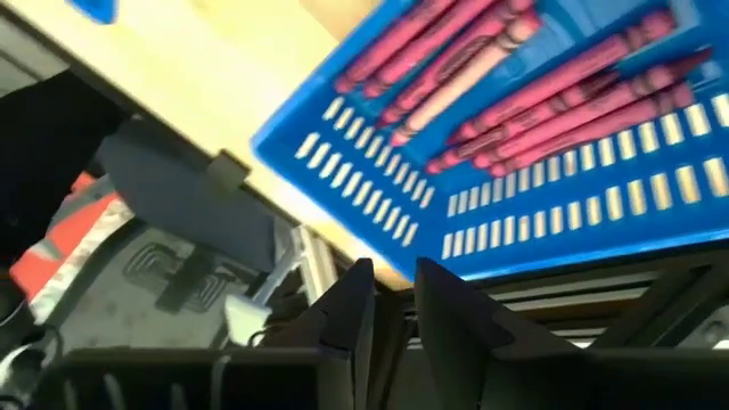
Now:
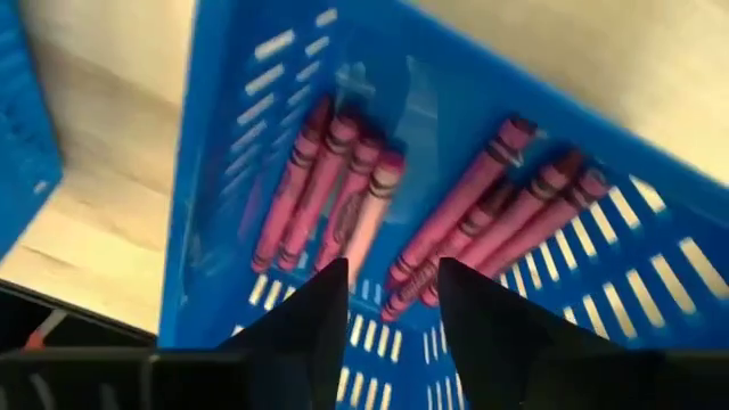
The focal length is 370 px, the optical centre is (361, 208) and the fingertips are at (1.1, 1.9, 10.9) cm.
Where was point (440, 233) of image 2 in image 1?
[532, 101]
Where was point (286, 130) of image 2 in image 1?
out of view
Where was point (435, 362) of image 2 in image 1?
[460, 216]
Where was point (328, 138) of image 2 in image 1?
out of view
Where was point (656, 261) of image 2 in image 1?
[707, 163]
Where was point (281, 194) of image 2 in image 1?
[413, 18]
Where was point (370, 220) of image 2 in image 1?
[480, 69]
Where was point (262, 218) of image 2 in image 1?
[374, 38]
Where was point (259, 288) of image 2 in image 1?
[333, 108]
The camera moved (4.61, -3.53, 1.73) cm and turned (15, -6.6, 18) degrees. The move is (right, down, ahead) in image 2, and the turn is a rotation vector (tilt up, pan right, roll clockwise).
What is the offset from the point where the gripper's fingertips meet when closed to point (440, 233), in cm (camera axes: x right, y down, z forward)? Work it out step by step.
Match in image 1: (532, 101)
Lens distortion: small
Corrected for the turn = (532, 101) rotated by (-15, 6.6, -18) degrees = (547, 143)
Disparity in x = 547 - 440 = 107 px
Pixels from centre = 547 - 361 = 186 px
Depth = (focal length * move right - pixels from centre * move ahead) / disparity = (370 * 4.61 - 186 * 1.73) / 107 = (1705.7 - 321.78) / 107 = 1383.92 / 107 = 12.9 cm
Right of the camera = (x - centre x) * depth / focal length = (440 - 361) * 12.9 / 370 = 2.8 cm
Down from the camera = (y - centre y) * depth / focal length = (233 - 208) * 12.9 / 370 = 0.9 cm
Offset = (right, down, depth) - fingertips = (2.8, 0.9, 12.9) - (1.1, 1.9, 10.9) = (1.7, -1.0, 2.0) cm
Between the fingers? no
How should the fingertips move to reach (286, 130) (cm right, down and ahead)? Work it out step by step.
Match in image 1: out of view, so can't triangulate
Depth by eye ≈ 11.0 cm
Right of the camera = (x - centre x) * depth / focal length = (286 - 361) * 11.0 / 370 = -2.2 cm
Down from the camera = (y - centre y) * depth / focal length = (130 - 208) * 11.0 / 370 = -2.3 cm
Offset = (right, down, depth) - fingertips = (-2.2, -2.3, 11.0) - (1.1, 1.9, 10.9) = (-3.3, -4.2, 0.1) cm
Between the fingers? no
